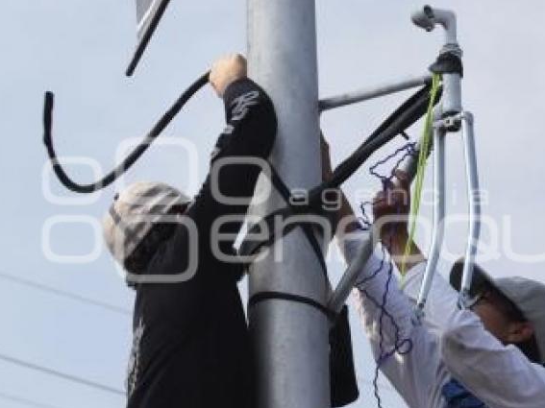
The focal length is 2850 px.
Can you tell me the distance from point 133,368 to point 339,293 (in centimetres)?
59

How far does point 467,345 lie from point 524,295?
3.92 feet

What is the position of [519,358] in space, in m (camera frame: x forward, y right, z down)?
(8.12, 0.70, 0.44)

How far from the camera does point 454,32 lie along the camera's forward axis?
768cm

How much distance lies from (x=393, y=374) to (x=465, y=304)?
1.43m

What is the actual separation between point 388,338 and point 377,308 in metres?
0.16

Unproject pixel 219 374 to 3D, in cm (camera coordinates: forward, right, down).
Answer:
(722, -13, 43)

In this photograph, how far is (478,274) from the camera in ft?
30.7

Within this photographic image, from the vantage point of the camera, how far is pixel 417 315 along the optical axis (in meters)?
7.24

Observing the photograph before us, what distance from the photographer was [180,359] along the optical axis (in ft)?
23.8

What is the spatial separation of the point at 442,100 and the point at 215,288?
30.4 inches

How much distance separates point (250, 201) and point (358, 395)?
1011 mm

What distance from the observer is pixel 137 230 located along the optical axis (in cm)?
801

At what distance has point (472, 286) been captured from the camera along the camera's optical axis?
9.17 metres

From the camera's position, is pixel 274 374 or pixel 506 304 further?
pixel 506 304

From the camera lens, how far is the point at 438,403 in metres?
9.03

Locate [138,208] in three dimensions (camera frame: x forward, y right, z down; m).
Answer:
(8.04, -0.38, 0.01)

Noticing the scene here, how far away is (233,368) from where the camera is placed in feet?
23.8

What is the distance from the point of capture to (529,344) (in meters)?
9.20

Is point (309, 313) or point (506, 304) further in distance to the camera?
point (506, 304)
